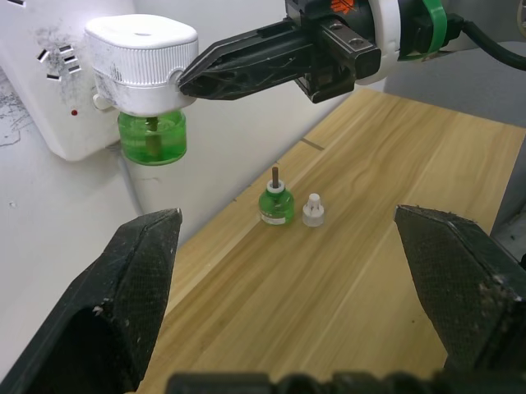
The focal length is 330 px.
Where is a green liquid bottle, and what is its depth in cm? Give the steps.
Position in the image: (153, 137)
Edges: (121, 139), (186, 137)
Apparent size = sqrt((186 - 121)^2 + (139 - 137)^2) = 65 px
Real size: about 4.0 cm
Depth = focal length * real size / apparent size = 330 * 4.0 / 65 = 20.3 cm
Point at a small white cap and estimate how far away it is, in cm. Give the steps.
Position in the image: (311, 210)
Edges: (313, 193), (313, 226)
Apparent size = 226 - 193 = 33 px
Real size: about 4.3 cm
Depth = focal length * real size / apparent size = 330 * 4.3 / 33 = 43.0 cm
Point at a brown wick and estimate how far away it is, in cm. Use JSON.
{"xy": [275, 175], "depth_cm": 38.8}
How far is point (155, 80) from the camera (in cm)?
17.3
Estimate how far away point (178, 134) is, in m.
0.209
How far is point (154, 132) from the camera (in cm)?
19.8
